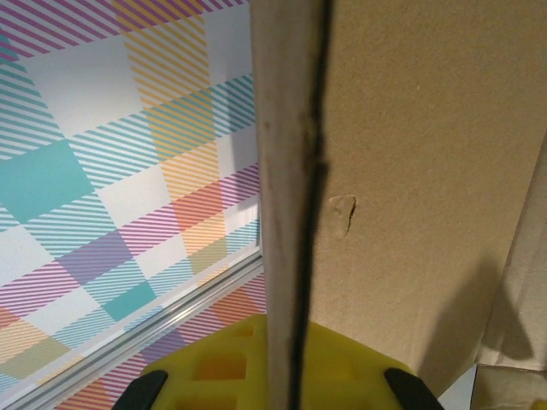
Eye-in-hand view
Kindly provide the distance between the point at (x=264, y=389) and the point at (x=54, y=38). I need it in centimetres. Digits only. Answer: 34.0
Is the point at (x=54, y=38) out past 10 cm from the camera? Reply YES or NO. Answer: YES
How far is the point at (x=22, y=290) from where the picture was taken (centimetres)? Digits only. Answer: 45.8
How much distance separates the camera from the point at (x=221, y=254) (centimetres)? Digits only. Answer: 74.4
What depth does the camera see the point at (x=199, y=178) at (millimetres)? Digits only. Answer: 525
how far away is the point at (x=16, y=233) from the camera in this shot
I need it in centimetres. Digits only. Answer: 39.2
